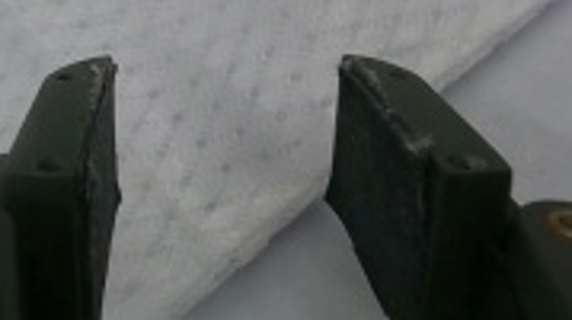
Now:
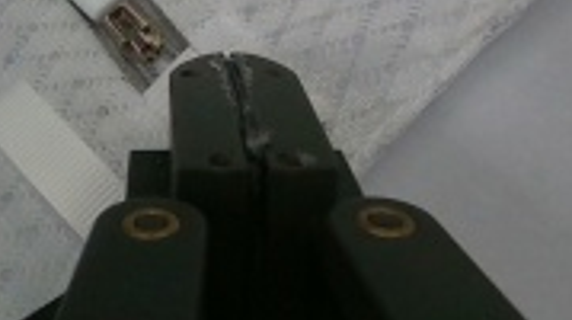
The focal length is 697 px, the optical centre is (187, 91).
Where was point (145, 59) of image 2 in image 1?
moved
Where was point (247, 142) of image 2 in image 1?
on the gripper
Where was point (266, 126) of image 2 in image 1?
on the gripper
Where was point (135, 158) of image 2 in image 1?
on the gripper
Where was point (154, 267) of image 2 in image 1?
on the gripper
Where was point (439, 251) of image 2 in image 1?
on the gripper
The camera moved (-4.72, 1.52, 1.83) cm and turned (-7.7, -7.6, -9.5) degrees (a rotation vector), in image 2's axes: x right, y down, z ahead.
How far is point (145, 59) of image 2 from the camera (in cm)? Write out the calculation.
In image 1: it moved, so can't triangulate
Depth ~ 12.4 cm
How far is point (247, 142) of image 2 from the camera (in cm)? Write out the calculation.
In image 1: it moves with the camera, so can't triangulate
Depth ~ 8.0 cm
